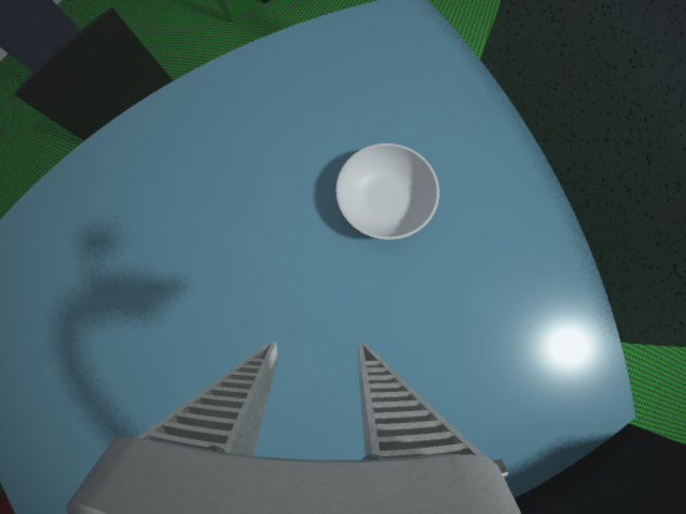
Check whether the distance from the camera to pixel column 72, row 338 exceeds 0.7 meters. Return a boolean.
false

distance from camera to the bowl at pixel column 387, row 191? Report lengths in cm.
42.6 centimeters or so.

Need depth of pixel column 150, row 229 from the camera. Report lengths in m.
Pixel column 150, row 229 sits about 0.457 meters away.

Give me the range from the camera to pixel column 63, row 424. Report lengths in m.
0.418 meters or so.

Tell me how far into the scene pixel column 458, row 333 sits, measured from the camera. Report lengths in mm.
About 391 millimeters.

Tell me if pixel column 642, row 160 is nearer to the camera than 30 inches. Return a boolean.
true

